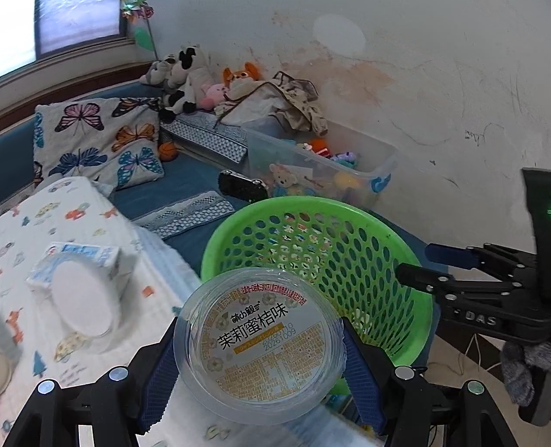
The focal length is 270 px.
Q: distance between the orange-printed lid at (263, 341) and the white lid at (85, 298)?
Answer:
About 17.3 cm.
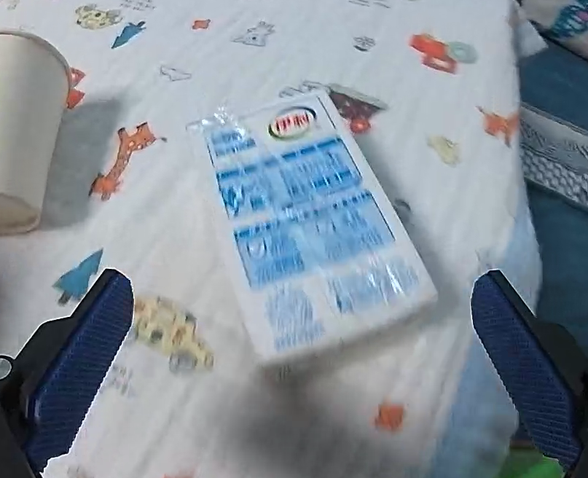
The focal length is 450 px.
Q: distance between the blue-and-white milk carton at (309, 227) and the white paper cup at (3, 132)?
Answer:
About 14.1 cm.
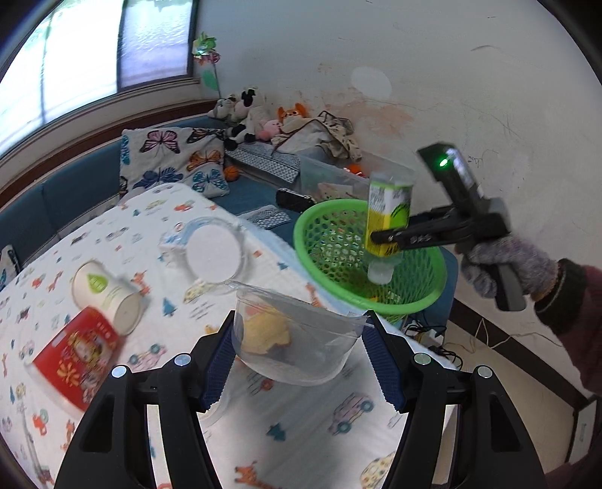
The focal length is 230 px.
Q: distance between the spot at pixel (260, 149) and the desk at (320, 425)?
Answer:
About 120.6 cm.
